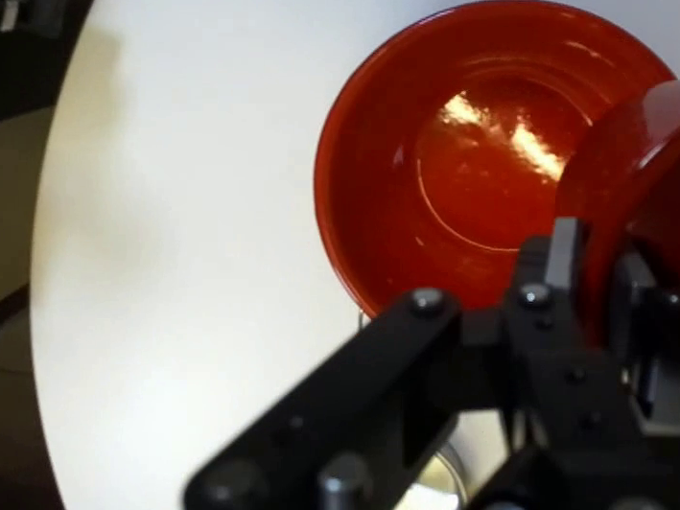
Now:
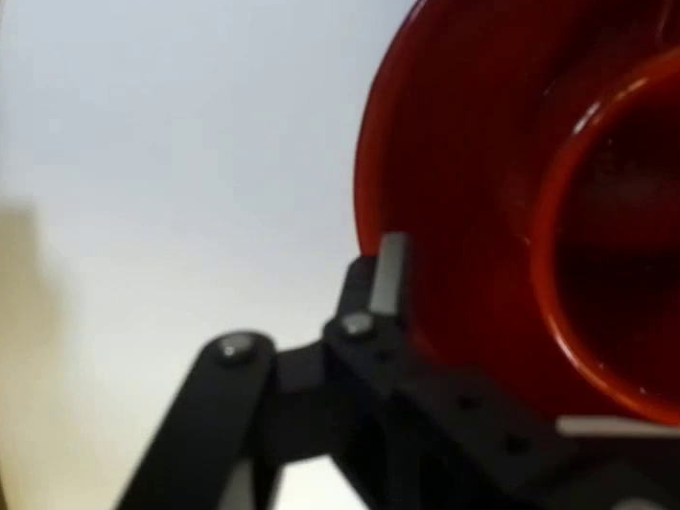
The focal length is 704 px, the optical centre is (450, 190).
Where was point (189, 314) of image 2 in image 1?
[203, 144]
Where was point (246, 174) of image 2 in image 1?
[273, 65]
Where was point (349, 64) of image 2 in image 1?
[364, 18]
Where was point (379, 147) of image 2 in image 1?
[360, 80]
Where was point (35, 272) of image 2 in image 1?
[111, 79]
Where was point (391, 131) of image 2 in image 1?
[370, 73]
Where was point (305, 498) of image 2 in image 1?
[237, 294]
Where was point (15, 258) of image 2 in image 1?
[101, 65]
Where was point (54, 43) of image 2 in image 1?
out of view
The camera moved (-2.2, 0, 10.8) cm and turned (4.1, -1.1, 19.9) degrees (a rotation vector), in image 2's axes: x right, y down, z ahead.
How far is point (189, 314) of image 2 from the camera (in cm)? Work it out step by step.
Match in image 1: (203, 144)
Lens distortion: small
With the camera's turn undone = (203, 144) rotated by (-4.1, 1.1, -19.9) degrees = (225, 278)
Parallax in x = 225 - 189 = 36 px
Pixels from centre = 225 - 450 = -225 px
Depth = (focal length * move right - pixels from centre * move ahead) / parallax = (704 * (-2.2) - (-225) * 10.8) / 36 = (-1548.8 - (-2430)) / 36 = 881.2 / 36 = 24.5 cm
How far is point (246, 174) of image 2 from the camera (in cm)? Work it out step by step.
Match in image 1: (273, 65)
Lens distortion: small
With the camera's turn undone = (273, 65) rotated by (-4.1, 1.1, -19.9) degrees = (265, 180)
Parallax in x = 265 - 246 = 19 px
Pixels from centre = 265 - 450 = -185 px
Depth = (focal length * move right - pixels from centre * move ahead) / parallax = (704 * (-2.2) - (-185) * 10.8) / 19 = (-1548.8 - (-1998)) / 19 = 449.2 / 19 = 23.6 cm
